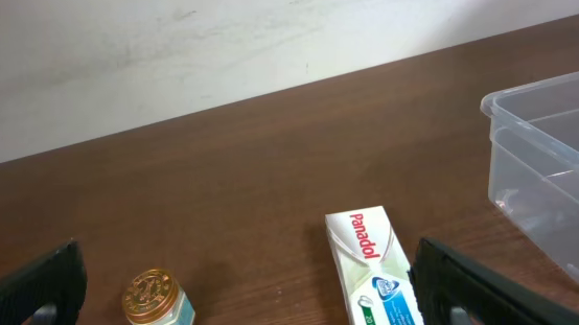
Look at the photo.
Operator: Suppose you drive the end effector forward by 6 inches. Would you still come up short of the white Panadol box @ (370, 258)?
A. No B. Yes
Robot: A. No
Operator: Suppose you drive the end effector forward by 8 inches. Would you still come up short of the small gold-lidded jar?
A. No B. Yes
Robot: A. No
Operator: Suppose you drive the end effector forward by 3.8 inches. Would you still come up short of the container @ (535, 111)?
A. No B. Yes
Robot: B. Yes
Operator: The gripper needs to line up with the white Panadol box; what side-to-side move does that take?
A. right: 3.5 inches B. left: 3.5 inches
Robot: A. right: 3.5 inches
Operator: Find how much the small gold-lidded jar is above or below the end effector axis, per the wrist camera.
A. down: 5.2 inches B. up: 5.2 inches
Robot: A. down: 5.2 inches
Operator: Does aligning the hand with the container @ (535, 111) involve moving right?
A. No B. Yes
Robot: B. Yes
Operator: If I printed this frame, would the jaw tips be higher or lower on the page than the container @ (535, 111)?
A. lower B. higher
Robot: A. lower
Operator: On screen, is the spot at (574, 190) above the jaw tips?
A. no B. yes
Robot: B. yes
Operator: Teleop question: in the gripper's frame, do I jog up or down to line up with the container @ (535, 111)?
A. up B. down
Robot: B. down
